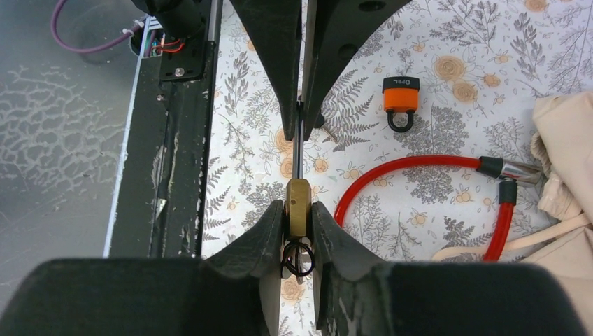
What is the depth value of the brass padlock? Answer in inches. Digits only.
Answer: 5
